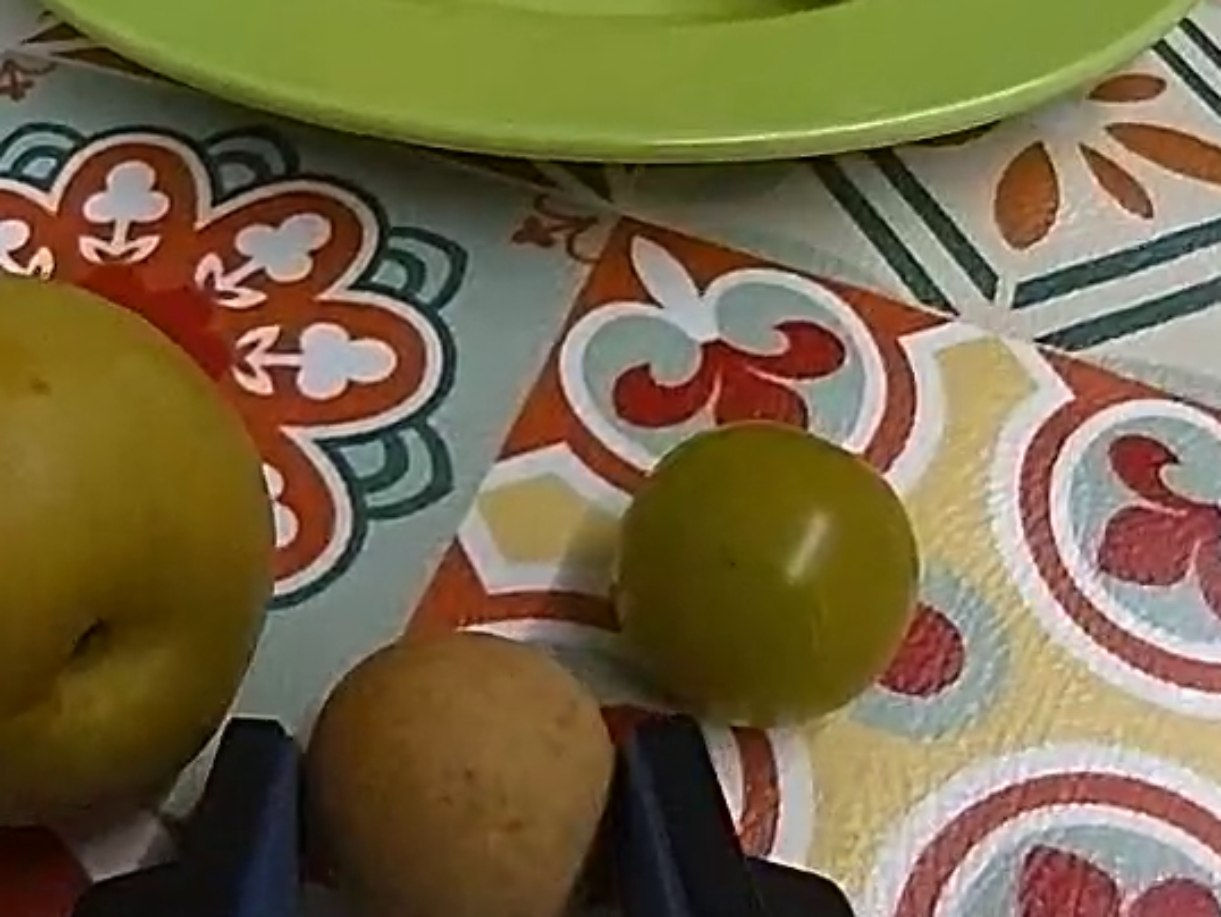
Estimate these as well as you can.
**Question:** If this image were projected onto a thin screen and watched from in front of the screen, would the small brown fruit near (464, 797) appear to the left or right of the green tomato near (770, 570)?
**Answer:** left

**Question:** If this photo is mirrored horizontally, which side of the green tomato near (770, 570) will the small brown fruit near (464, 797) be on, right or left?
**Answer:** right

